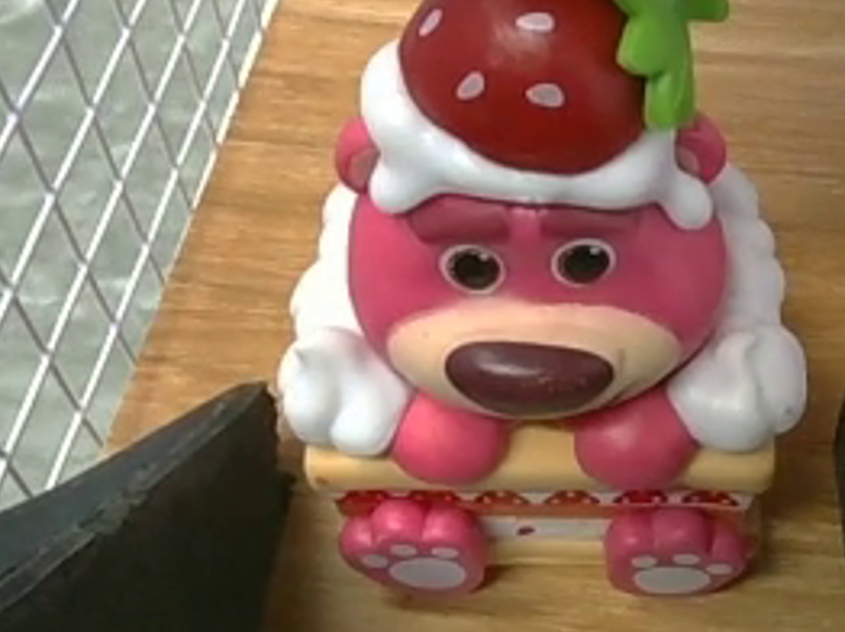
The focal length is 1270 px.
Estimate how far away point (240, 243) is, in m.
0.171
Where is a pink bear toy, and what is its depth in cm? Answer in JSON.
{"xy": [549, 246], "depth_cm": 10.9}
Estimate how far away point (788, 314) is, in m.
0.165
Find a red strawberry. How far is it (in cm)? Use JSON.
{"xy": [514, 69], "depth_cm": 9.8}
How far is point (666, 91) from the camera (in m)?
0.100
